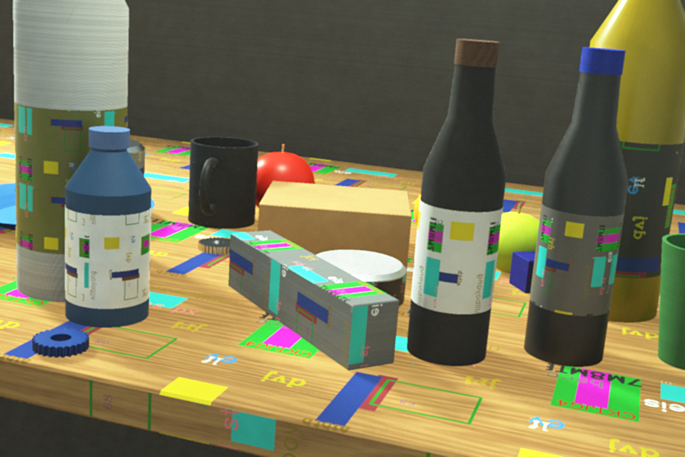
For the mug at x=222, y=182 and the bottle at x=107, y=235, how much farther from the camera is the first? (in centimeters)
32.0
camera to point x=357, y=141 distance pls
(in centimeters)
147.6
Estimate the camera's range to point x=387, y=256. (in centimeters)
82.5
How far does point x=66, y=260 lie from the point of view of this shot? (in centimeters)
70.7
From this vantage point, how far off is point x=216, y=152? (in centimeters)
99.9
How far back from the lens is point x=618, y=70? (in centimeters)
66.1
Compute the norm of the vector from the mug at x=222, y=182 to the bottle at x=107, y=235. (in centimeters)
32.8
